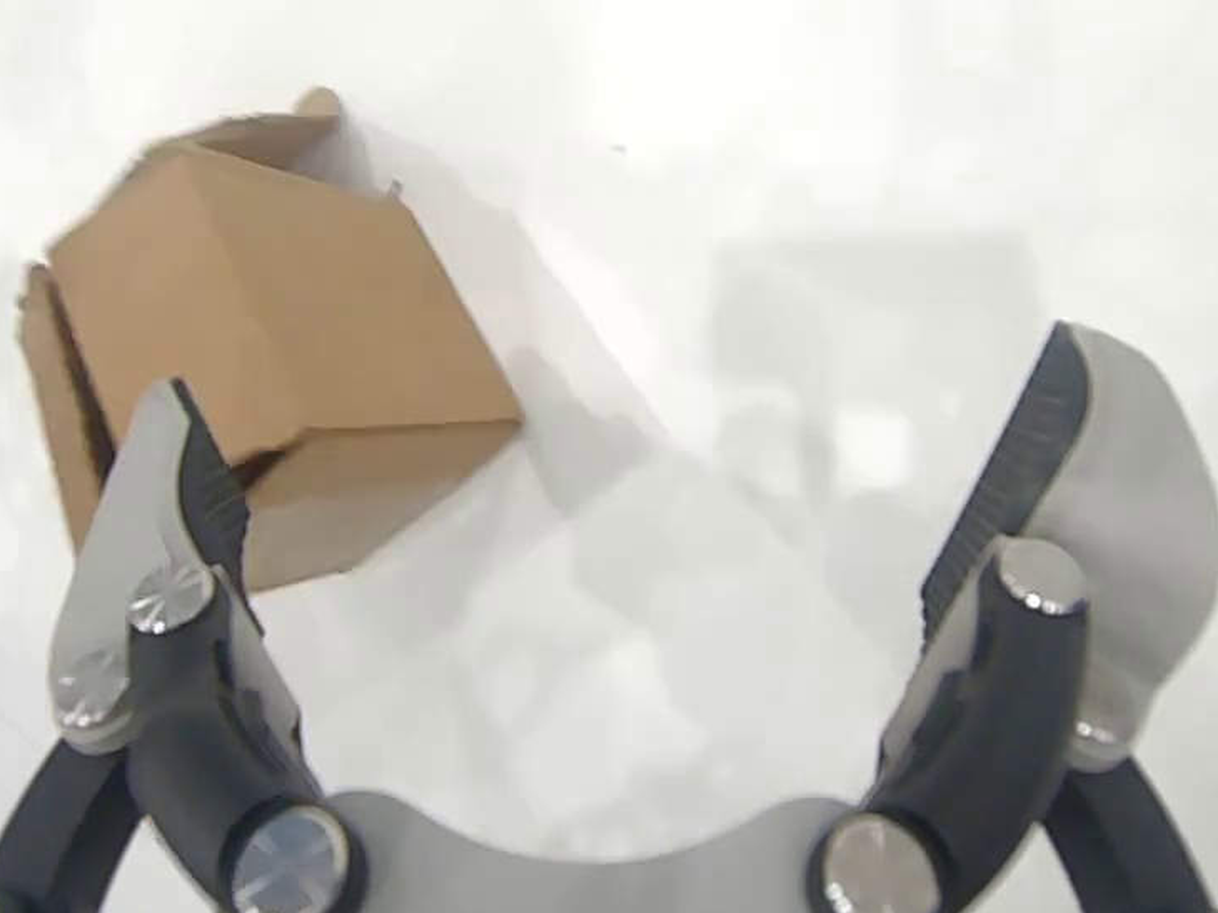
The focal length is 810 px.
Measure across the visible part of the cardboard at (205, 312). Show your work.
Actual size: about 11.6 cm
Edges: (126, 174), (350, 566)
Apparent size = sqrt((350 - 126)^2 + (566 - 174)^2) = 451 px
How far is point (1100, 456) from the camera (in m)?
0.08
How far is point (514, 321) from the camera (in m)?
0.22
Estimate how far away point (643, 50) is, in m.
0.21
